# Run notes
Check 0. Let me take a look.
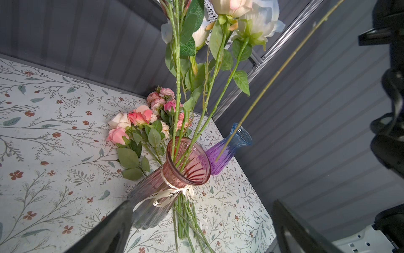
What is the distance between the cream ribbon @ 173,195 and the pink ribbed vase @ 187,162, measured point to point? The distance is about 0.068 m.
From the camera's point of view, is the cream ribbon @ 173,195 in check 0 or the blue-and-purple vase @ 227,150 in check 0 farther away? I'd go with the blue-and-purple vase.
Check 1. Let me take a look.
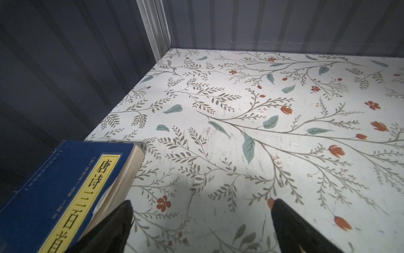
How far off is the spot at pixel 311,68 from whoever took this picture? It's 0.272 m away.
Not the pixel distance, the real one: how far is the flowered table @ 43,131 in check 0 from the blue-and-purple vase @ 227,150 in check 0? I get 0.532 m.
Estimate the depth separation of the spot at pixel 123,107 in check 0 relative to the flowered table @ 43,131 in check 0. Approximately 0.211 m.
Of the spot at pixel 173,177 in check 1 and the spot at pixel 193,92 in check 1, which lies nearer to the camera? It's the spot at pixel 173,177 in check 1.
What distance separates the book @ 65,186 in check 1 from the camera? It's 0.154 m away.
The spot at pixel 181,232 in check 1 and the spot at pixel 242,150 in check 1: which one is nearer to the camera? Pretty sure it's the spot at pixel 181,232 in check 1.
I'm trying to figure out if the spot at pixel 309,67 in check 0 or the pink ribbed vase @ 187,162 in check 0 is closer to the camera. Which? Closer: the pink ribbed vase @ 187,162 in check 0
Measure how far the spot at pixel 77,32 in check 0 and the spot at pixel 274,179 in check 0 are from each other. Around 1.003 m.
